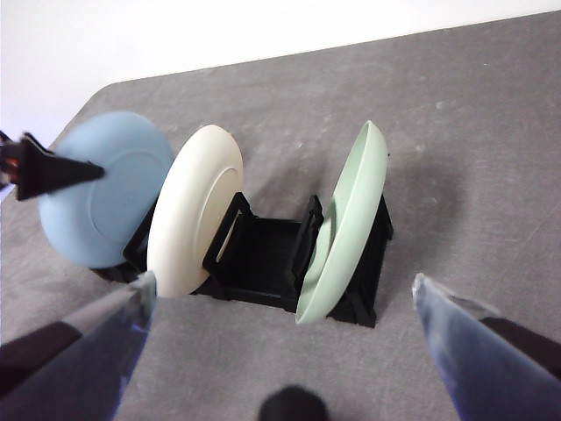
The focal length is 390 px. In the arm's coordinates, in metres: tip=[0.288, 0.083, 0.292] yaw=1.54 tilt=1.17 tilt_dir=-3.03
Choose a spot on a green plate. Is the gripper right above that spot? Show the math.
Green plate: pixel (346, 228)
Going straight down, the gripper lands: below the picture
Gap right in the picture ≈ 0.012 m
Gap up in the picture ≈ 0.105 m
Picture right, in the arm's axes = (cos(yaw), sin(yaw)) = (cos(1.54), sin(1.54)) = (0.031, 1.000)
Picture up, in the arm's axes = (-sin(yaw), cos(yaw)) = (-1.000, 0.031)
Move = gap right * picture right + gap up * picture up = 0.012 * (0.031, 1.000) + 0.105 * (-1.000, 0.031) = (-0.105, 0.015) m
Goal = tip + move = (0.288, 0.083) + (-0.105, 0.015) = (0.183, 0.098) m
Distance to move = sqrt((-0.105)^2 + 0.015^2) = 0.106 m
Lined up (within 0.02 m)? 0.106 >= 0.02, so no
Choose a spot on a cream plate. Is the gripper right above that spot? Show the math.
Cream plate: pixel (192, 210)
Going straight down, the gripper lands: below the picture
Gap right in the picture ≈ -0.122 m
Gap up in the picture ≈ 0.168 m
Picture right, in the arm's axes = (cos(yaw), sin(yaw)) = (cos(1.54), sin(1.54)) = (0.031, 1.000)
Picture up, in the arm's axes = (-sin(yaw), cos(yaw)) = (-1.000, 0.031)
Move = gap right * picture right + gap up * picture up = -0.122 * (0.031, 1.000) + 0.168 * (-1.000, 0.031) = (-0.172, -0.117) m
Goal = tip + move = (0.288, 0.083) + (-0.172, -0.117) = (0.116, -0.034) m
Distance to move = sqrt((-0.172)^2 + (-0.117)^2) = 0.208 m
Lined up (within 0.02 m)? 0.208 >= 0.02, so no
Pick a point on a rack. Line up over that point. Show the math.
Rack: pixel (262, 254)
Going straight down, the gripper lands: below the picture
Gap right in the picture ≈ -0.115 m
Gap up in the picture ≈ 0.233 m
Picture right, in the arm's axes = (cos(yaw), sin(yaw)) = (cos(1.54), sin(1.54)) = (0.031, 1.000)
Picture up, in the arm's axes = (-sin(yaw), cos(yaw)) = (-1.000, 0.031)
Move = gap right * picture right + gap up * picture up = -0.115 * (0.031, 1.000) + 0.233 * (-1.000, 0.031) = (-0.237, -0.108) m
Goal = tip + move = (0.288, 0.083) + (-0.237, -0.108) = (0.051, -0.025) m
Distance to move = sqrt((-0.237)^2 + (-0.108)^2) = 0.260 m
Lined up before the move (within 0.02 m)? 0.260 >= 0.02, so no
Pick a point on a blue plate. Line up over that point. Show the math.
Blue plate: pixel (106, 189)
Going straight down, the gripper lands: below the picture
Gap right in the picture ≈ -0.243 m
Gap up in the picture ≈ 0.241 m
Picture right, in the arm's axes = (cos(yaw), sin(yaw)) = (cos(1.54), sin(1.54)) = (0.031, 1.000)
Picture up, in the arm's axes = (-sin(yaw), cos(yaw)) = (-1.000, 0.031)
Move = gap right * picture right + gap up * picture up = -0.243 * (0.031, 1.000) + 0.241 * (-1.000, 0.031) = (-0.249, -0.236) m
Goal = tip + move = (0.288, 0.083) + (-0.249, -0.236) = (0.039, -0.153) m
Distance to move = sqrt((-0.249)^2 + (-0.236)^2) = 0.343 m
Lined up before the move (within 0.02 m)? 0.343 >= 0.02, so no
